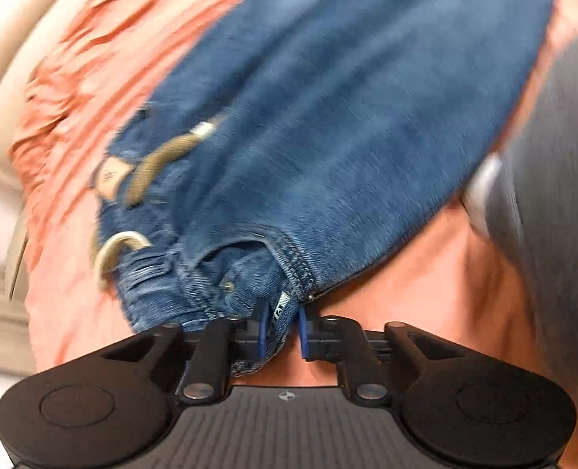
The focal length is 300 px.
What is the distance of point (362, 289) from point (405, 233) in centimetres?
3.6

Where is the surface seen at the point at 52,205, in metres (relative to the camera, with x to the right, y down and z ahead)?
(-0.406, -0.051, 0.387)

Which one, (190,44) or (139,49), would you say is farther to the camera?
(139,49)

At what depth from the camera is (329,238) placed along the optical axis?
0.139m

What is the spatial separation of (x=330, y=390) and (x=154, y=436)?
0.133 feet

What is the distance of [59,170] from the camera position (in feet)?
1.325

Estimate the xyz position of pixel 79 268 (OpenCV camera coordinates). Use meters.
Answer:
(-0.247, 0.040, 0.284)

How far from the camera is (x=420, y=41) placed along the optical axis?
15.4cm

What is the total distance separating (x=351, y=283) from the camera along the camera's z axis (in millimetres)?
148

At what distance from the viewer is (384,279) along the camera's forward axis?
0.145 m

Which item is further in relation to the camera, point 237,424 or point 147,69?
point 147,69

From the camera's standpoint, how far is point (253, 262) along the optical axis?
0.144m

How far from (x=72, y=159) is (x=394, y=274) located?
19.84 inches

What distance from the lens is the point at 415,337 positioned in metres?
0.089

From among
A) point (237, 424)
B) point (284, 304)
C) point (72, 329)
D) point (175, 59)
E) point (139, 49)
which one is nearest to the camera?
point (237, 424)

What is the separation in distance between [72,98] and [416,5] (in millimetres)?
853

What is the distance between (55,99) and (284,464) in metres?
1.006

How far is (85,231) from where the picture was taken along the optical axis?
0.301 m

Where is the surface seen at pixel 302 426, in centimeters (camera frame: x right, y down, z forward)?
(0.3, 3.8, 5.0)

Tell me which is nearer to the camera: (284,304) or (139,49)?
(284,304)

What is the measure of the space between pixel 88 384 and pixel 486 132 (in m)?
0.202

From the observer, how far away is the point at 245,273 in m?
0.143

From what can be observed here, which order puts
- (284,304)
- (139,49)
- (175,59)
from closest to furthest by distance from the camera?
(284,304), (175,59), (139,49)
